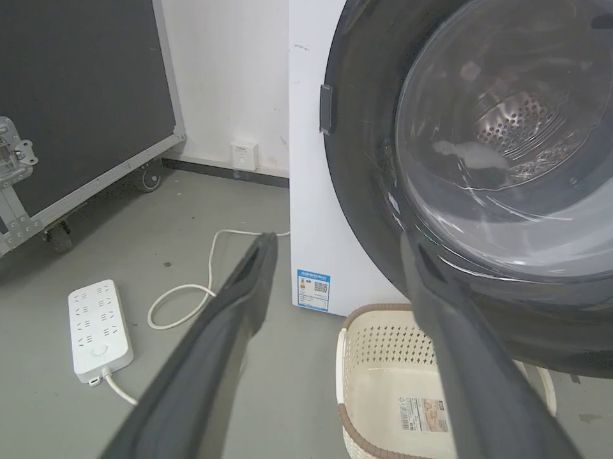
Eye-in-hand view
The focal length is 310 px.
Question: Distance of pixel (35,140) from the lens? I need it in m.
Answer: Its depth is about 0.724 metres.

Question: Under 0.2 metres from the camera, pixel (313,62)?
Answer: nope

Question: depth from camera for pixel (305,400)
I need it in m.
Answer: Looks like 0.567 metres.

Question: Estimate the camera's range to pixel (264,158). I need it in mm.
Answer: Depth: 1222 millimetres.

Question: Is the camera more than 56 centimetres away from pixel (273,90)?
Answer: yep

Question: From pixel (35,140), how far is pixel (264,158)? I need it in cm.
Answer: ~66.2 centimetres

